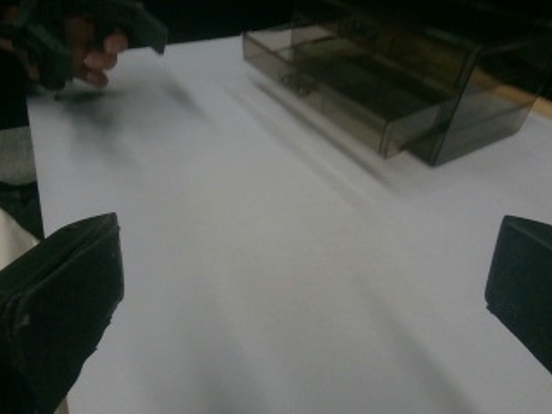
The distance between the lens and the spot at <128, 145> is 345 mm.
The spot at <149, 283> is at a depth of 234 mm.
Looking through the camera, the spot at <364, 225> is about 281 mm away.
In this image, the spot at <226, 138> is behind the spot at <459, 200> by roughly 52 mm.
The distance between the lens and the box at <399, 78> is 339 mm.
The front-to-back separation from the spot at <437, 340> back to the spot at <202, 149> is 131 mm.
